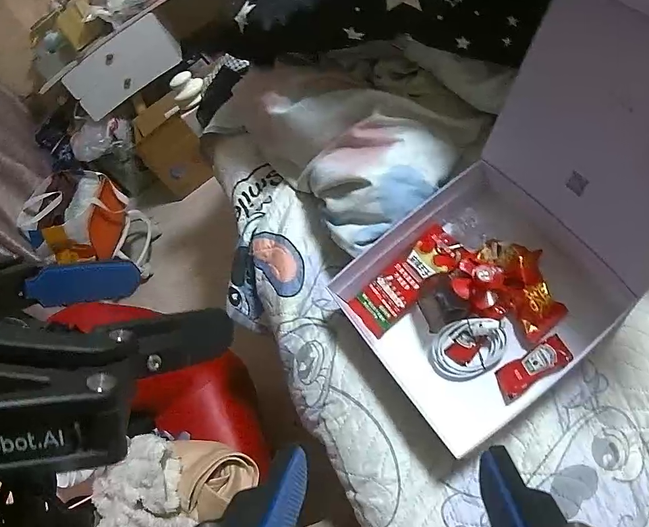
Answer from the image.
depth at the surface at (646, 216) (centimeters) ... 25
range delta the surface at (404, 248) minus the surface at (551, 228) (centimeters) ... 7
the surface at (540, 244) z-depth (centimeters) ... 39
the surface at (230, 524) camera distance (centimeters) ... 8
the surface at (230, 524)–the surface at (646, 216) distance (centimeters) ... 35
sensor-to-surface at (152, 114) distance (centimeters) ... 134
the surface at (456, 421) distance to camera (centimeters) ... 34
